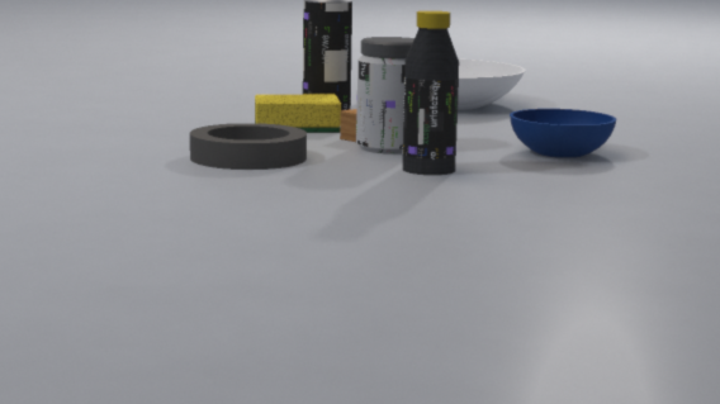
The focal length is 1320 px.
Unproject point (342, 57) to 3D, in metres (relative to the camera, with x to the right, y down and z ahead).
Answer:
(-0.018, -0.155, 1.419)

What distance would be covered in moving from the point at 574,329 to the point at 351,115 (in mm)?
600

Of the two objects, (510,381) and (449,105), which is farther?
(449,105)

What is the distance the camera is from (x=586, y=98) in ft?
5.411

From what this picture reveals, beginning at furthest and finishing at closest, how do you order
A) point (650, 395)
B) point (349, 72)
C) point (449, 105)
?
point (349, 72) → point (449, 105) → point (650, 395)

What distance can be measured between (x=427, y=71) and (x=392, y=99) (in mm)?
103

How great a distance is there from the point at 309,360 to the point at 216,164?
508mm

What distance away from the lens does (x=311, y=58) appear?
1.419m

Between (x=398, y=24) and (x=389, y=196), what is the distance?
1536 millimetres

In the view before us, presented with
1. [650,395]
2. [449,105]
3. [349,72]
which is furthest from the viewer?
[349,72]

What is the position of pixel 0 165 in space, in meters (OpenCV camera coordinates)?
(-0.318, -0.033, 1.172)

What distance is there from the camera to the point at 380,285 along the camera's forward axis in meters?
0.830

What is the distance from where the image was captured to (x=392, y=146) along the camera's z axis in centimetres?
125.2

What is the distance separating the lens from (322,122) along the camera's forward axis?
1360 mm

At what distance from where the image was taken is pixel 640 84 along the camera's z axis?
1.789 metres

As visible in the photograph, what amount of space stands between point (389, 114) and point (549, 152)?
0.156 m

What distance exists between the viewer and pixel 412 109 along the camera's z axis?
3.802 ft

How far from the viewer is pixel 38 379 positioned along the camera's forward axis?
660 millimetres

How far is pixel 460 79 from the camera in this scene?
4.833 feet

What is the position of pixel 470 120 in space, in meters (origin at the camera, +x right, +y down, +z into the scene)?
(0.123, -0.090, 1.459)

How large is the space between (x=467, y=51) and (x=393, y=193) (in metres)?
1.085

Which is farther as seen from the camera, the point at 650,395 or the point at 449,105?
the point at 449,105

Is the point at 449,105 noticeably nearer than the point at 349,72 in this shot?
Yes
